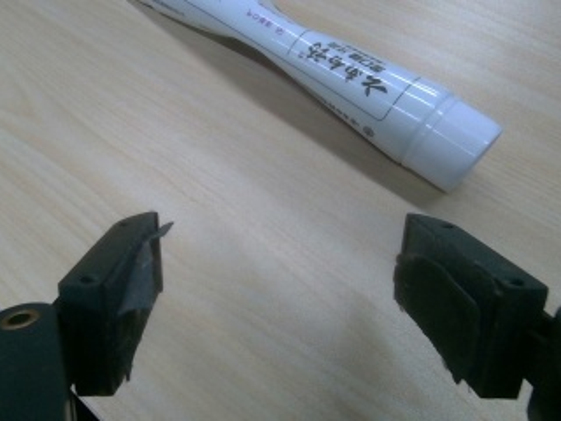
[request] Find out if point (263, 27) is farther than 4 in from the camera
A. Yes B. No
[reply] A. Yes
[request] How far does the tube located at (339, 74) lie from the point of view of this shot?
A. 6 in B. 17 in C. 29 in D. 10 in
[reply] A. 6 in
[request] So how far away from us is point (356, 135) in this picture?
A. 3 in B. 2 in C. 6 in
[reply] C. 6 in
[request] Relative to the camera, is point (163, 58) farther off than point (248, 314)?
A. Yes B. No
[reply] A. Yes
